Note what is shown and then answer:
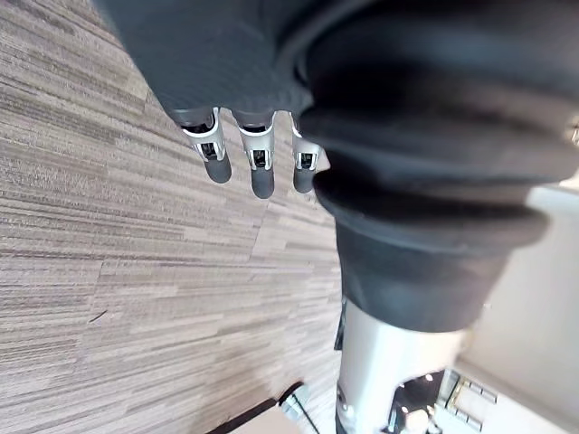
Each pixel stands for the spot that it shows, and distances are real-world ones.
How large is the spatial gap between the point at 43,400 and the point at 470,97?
901mm

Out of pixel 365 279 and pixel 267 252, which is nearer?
pixel 365 279

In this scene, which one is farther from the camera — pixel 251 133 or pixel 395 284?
pixel 251 133

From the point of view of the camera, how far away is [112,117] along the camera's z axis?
50.2cm

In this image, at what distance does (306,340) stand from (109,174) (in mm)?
1237

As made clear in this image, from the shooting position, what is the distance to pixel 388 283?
0.243 ft

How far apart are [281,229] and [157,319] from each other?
0.464 m

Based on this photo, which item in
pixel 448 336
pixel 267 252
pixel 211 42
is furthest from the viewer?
pixel 267 252

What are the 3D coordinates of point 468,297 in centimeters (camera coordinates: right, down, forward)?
(4.6, 1.8, 7.3)

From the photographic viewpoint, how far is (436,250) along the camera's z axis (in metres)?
0.062

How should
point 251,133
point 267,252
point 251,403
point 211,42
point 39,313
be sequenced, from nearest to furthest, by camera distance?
1. point 211,42
2. point 251,133
3. point 39,313
4. point 267,252
5. point 251,403

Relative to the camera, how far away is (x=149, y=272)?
26.38 inches

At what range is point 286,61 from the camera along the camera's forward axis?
6.3 cm

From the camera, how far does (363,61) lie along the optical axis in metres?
0.052

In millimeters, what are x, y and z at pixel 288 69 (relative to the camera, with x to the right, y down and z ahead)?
(-2, -38, 65)

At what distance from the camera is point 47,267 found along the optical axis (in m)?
0.515

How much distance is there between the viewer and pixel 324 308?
148.1cm

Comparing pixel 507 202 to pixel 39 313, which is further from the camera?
pixel 39 313

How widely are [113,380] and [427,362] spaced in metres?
0.876

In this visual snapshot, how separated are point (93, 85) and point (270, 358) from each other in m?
1.171

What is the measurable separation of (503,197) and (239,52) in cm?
6.8

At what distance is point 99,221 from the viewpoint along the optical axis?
55.1 centimetres

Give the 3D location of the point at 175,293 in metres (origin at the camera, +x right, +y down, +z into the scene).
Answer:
(-0.331, 0.180, 0.748)
